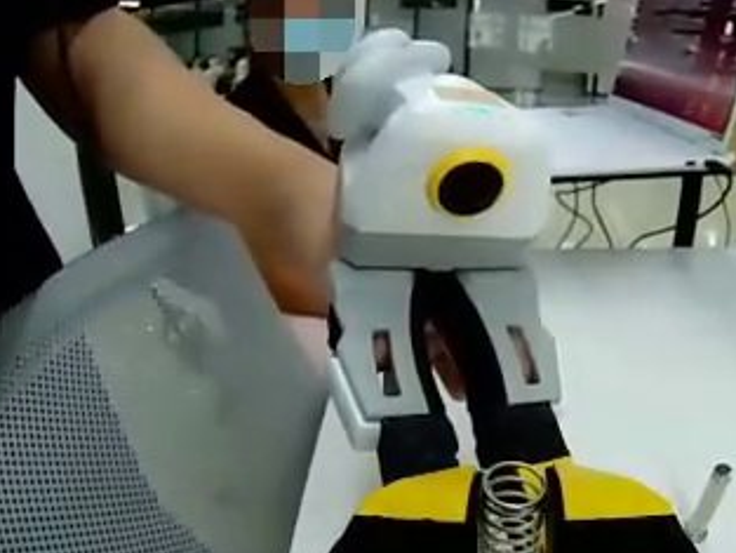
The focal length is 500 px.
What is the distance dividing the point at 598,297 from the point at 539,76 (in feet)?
16.840

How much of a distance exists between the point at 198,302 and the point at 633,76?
67.6cm

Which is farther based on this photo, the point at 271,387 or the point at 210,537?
the point at 271,387

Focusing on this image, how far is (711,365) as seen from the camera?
0.356m

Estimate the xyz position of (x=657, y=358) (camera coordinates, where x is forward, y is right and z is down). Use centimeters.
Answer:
(37.9, 24.8, 7.6)

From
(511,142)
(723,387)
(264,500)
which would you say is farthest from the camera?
(723,387)

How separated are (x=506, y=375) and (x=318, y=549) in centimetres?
17.1

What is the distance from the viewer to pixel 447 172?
156mm

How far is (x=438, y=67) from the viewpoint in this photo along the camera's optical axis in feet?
0.570

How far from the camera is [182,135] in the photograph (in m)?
0.292

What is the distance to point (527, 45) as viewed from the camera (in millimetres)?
4803

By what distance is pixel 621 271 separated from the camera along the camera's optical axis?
541mm

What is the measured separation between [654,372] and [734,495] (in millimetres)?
146

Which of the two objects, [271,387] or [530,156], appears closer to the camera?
[530,156]

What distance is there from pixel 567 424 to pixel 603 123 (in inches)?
18.07

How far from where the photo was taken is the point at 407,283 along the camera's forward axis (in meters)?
0.189

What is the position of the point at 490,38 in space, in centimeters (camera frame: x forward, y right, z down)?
(494.5, 123.9, -261.7)

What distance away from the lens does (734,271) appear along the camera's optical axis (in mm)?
509

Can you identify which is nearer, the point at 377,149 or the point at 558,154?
the point at 377,149

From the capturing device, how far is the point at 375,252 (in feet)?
0.599

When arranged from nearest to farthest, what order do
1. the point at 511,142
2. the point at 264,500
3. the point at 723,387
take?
the point at 511,142, the point at 264,500, the point at 723,387

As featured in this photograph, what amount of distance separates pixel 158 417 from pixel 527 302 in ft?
0.664

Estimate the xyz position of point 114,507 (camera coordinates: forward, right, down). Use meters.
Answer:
(0.203, -0.130, 0.109)
